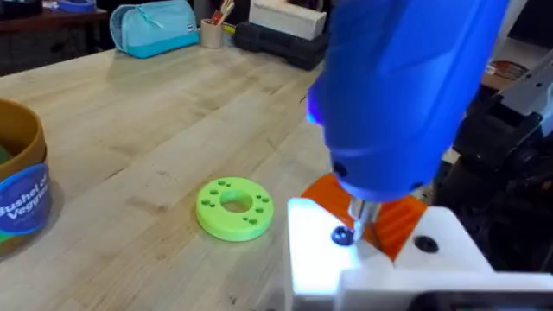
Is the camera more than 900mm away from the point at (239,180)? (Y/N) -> N
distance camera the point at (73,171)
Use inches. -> 14.8
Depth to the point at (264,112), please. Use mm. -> 575
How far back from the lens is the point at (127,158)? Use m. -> 0.409
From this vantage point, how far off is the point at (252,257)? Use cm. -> 32.9
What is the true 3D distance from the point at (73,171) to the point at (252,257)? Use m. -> 0.238
